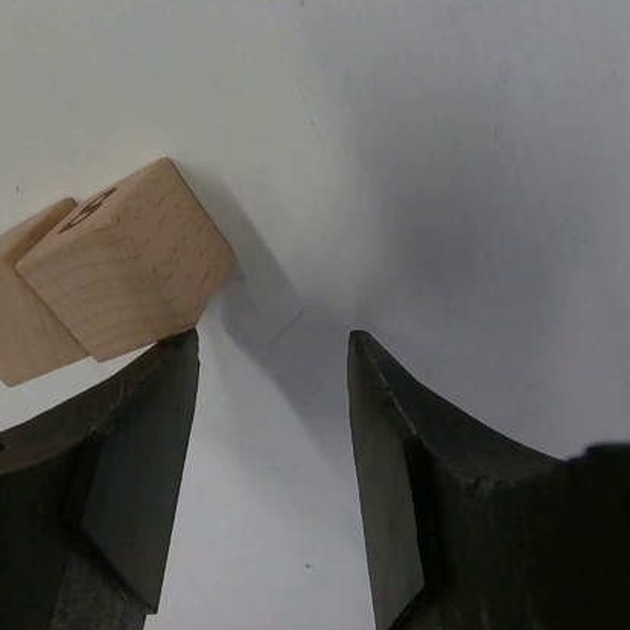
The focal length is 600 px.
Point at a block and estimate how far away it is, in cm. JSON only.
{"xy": [130, 270], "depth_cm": 12.1}
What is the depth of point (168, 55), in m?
0.12
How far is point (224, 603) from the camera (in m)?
0.25
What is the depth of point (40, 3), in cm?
12.4
